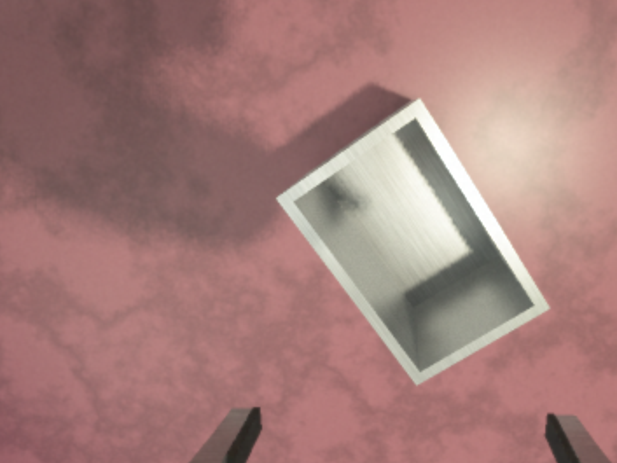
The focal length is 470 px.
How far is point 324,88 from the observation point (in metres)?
0.30

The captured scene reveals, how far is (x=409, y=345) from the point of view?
25.9 cm

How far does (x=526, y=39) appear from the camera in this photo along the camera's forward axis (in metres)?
0.27

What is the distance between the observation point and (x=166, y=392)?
37.8 centimetres

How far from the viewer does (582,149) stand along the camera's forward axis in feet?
0.92

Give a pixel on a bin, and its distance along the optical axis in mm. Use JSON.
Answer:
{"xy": [413, 243], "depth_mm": 312}

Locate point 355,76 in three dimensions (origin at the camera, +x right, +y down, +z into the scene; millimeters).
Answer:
(31, -95, 295)

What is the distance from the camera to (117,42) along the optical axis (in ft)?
1.04

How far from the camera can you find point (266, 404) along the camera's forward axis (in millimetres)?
368

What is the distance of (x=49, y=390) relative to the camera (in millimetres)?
394
